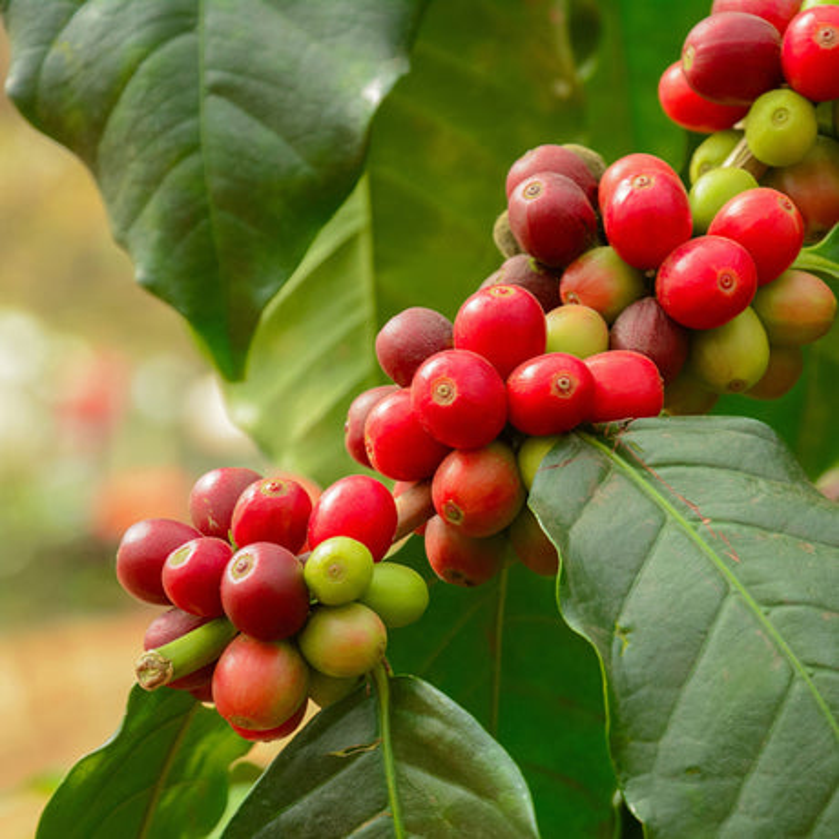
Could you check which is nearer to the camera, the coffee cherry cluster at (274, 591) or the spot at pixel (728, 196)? The coffee cherry cluster at (274, 591)
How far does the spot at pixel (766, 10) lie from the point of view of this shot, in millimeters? Around 291 mm
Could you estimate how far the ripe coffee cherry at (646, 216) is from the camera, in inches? Around 10.4 in
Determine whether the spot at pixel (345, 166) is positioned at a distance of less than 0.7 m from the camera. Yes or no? Yes
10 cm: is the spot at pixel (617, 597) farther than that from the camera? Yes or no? Yes
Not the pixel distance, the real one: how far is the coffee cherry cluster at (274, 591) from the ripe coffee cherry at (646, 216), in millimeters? Around 80 mm
